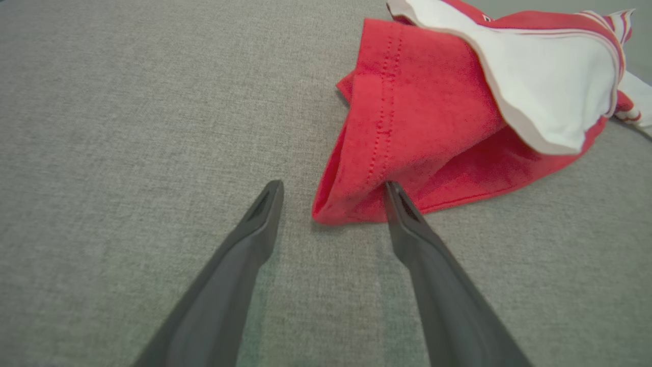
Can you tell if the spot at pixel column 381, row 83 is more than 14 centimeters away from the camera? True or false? false
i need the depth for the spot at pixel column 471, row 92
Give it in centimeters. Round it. 11 centimeters
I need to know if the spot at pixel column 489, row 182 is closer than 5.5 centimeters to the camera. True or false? false
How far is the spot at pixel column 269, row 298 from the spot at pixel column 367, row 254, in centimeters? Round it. 4 centimeters
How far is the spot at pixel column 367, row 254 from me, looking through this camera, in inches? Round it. 4 inches
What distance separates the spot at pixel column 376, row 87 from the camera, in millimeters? 108 millimeters
